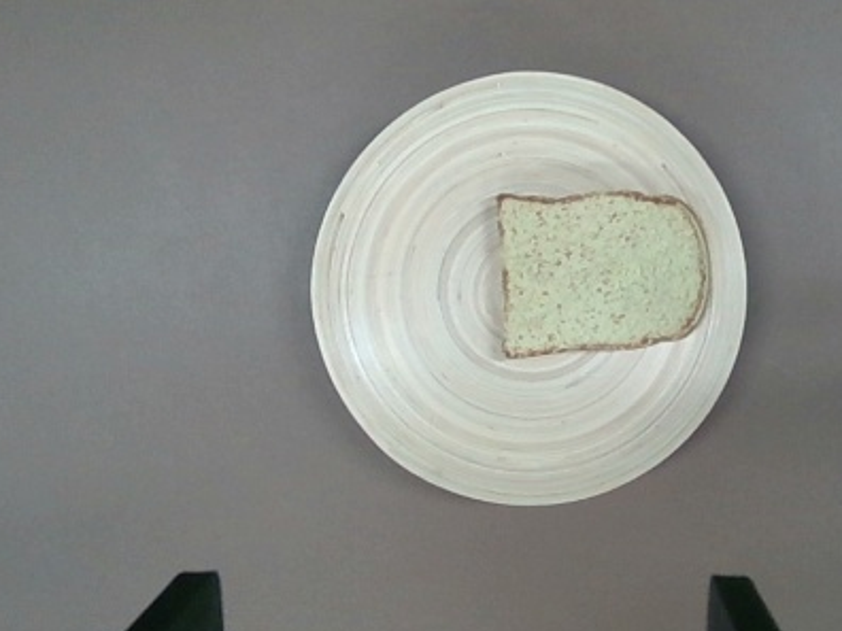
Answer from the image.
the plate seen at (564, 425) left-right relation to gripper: right
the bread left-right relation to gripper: right
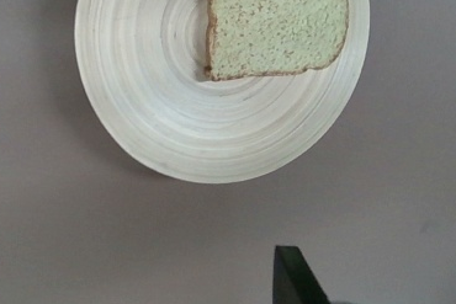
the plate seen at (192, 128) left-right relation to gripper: right
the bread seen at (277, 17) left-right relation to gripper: right
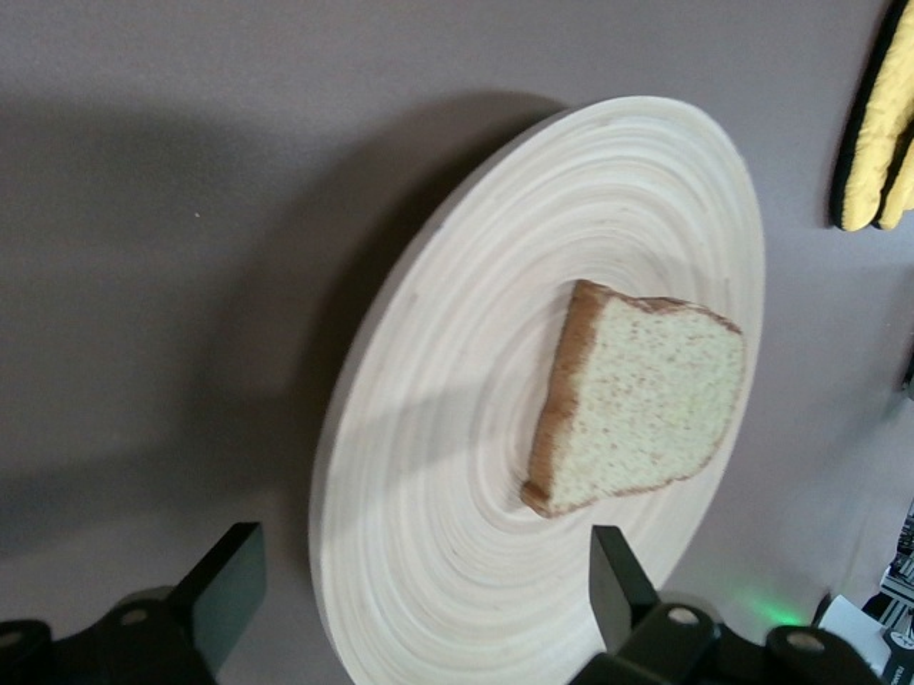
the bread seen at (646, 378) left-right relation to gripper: right
